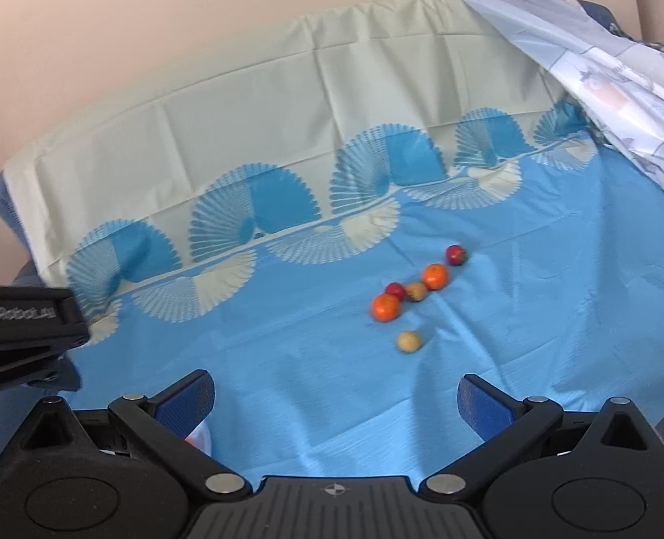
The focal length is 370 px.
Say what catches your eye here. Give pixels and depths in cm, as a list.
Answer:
- bright orange mandarin [386,307]: 49.2 cm
- blue fan-patterned bedsheet [290,352]: 49.3 cm
- lone small pale-yellow fruit [409,341]: 43.4 cm

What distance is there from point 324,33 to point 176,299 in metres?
0.607

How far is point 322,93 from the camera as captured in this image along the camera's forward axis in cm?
70.0

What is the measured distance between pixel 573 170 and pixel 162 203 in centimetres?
86.8

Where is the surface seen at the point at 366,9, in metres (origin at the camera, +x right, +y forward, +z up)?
(0.072, 0.672, 0.569)

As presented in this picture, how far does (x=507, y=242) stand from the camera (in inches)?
22.04

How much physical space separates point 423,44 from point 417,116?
182 millimetres

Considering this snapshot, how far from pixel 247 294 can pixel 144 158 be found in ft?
1.117

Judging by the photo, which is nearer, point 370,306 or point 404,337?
point 404,337

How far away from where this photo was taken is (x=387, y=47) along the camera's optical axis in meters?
0.693

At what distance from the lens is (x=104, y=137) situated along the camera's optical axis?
0.607m

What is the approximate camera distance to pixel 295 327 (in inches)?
21.04

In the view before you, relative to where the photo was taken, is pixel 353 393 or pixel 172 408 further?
pixel 353 393

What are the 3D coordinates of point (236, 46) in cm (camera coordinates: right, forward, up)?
(-18.9, 62.9, 44.3)

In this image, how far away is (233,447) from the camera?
15.09 inches

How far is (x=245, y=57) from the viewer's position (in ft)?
2.098

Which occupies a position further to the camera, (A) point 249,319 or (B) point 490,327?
(A) point 249,319

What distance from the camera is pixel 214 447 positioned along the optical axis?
1.274 feet
